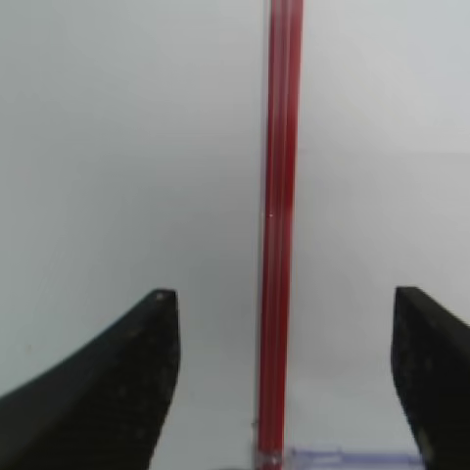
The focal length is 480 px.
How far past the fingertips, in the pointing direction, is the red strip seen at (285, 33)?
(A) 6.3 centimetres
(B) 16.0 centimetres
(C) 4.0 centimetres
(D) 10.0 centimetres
(A)
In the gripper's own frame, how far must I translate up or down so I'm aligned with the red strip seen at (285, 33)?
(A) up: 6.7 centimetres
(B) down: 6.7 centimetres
(A)
